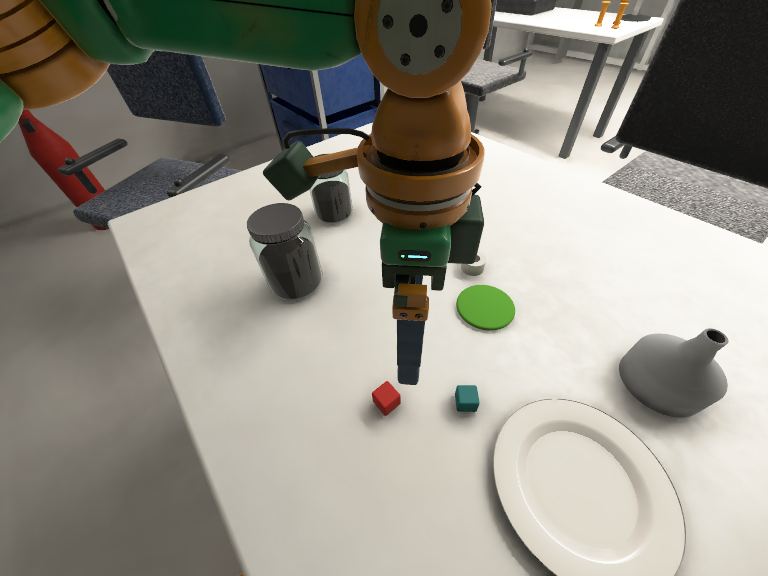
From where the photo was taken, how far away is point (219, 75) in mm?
2404

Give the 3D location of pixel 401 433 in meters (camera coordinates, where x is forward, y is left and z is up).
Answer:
(0.440, -0.024, -0.196)

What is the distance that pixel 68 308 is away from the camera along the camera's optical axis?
162.3cm

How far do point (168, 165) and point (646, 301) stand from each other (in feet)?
5.77

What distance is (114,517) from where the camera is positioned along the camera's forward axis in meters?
1.02

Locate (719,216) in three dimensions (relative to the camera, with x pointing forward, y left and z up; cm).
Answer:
(103.8, -106.3, 22.7)

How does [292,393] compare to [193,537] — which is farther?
[193,537]

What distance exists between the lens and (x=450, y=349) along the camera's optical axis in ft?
1.72

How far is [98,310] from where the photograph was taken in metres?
1.60

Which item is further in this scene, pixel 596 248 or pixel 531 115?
pixel 531 115

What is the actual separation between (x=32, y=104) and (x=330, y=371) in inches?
16.47

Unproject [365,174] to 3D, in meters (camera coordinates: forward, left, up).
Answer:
(0.173, 0.010, 0.060)

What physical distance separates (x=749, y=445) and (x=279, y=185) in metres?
0.62

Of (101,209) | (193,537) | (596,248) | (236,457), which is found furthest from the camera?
(101,209)

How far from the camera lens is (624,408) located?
0.45m

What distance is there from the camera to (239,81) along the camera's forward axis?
8.216 ft

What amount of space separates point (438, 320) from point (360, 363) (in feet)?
0.50

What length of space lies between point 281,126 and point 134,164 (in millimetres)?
1102

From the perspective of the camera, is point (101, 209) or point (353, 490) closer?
point (353, 490)

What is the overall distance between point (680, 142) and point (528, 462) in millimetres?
1007

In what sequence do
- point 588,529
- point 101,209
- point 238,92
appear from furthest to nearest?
point 238,92, point 101,209, point 588,529

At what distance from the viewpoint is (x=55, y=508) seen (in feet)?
3.43

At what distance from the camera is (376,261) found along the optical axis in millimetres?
668
